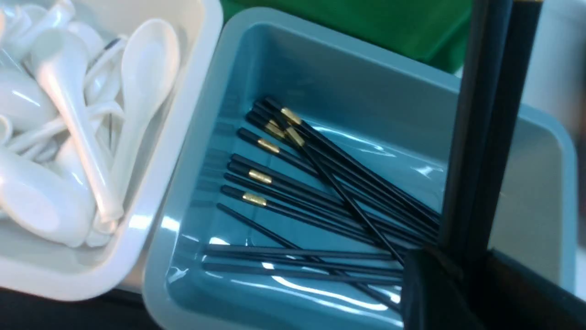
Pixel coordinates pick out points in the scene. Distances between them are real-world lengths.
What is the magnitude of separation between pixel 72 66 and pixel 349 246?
25.5cm

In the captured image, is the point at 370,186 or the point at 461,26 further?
the point at 370,186

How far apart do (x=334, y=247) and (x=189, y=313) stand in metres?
0.15

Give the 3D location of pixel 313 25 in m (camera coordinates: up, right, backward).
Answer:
(0.109, 0.009, -0.308)

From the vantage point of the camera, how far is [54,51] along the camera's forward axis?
282mm

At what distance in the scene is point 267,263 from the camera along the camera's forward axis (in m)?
0.34

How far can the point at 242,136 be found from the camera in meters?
0.36

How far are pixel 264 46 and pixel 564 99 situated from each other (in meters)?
0.35

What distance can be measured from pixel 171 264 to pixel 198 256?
7.2 cm

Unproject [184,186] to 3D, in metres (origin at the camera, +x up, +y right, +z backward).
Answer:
(-0.008, -0.072, -0.256)

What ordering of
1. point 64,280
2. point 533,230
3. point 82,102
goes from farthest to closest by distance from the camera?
point 533,230 > point 82,102 > point 64,280

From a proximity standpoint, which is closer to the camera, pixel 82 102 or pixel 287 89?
pixel 82 102

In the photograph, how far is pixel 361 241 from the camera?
36.6 centimetres

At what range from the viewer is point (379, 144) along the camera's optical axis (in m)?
0.40

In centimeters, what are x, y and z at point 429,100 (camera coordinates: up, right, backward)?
(5.8, 10.4, -33.8)

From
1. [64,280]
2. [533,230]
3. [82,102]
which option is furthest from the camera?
[533,230]

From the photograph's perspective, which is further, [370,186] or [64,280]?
[370,186]

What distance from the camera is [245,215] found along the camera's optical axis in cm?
34.7

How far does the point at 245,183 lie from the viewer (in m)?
0.35

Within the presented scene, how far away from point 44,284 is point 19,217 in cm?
5.4

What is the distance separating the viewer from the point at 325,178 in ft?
1.21

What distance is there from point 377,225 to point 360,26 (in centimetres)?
16.9

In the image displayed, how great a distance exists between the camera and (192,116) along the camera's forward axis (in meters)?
0.27
